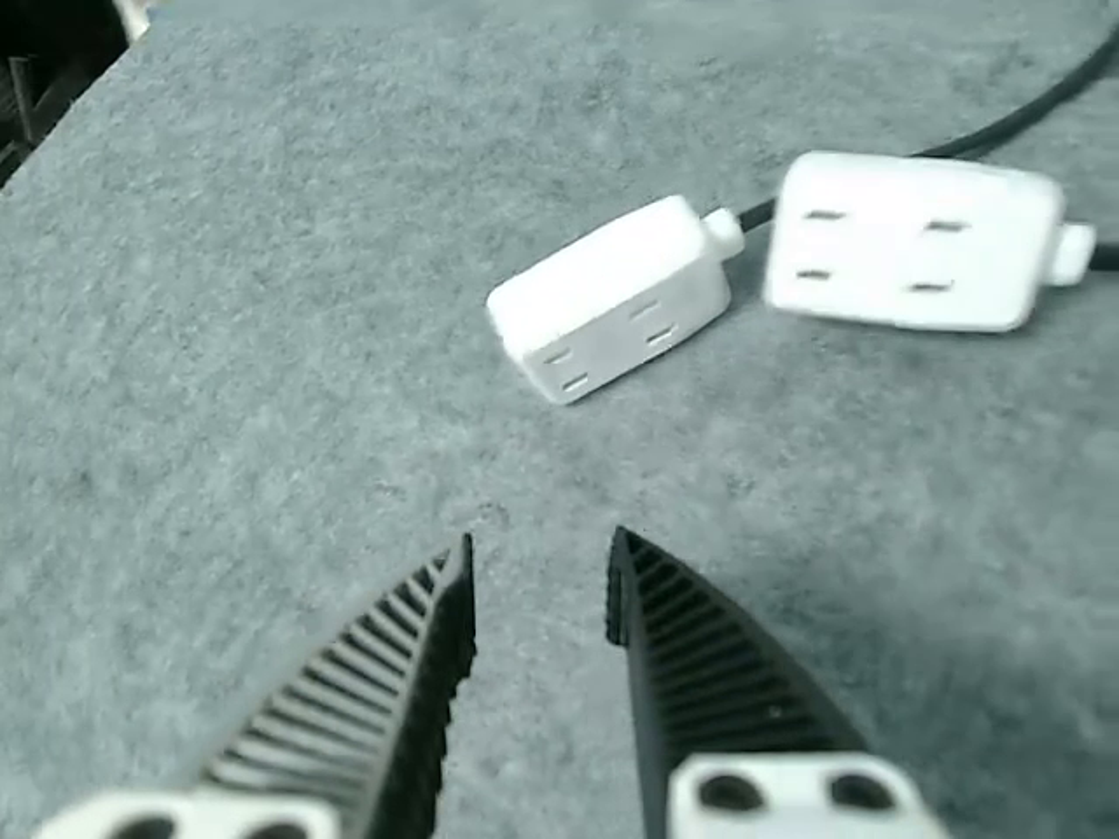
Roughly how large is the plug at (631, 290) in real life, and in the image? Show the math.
Actual size ≈ 5.6 cm
Edge pixels: (511, 357), (740, 230)
Size in the image = √((740 - 511)² + (357 - 230)²) = 262 px
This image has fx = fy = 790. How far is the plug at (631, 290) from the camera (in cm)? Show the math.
Distance = focal length × actual size / size in the image = 790 × 5.6 / 262 = 16.9 cm
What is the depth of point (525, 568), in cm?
17.4
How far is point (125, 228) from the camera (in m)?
0.274
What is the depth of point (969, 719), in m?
0.136
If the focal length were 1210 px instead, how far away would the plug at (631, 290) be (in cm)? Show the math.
Distance = focal length × actual size / size in the image = 1210 × 5.6 / 262 = 25.9 cm
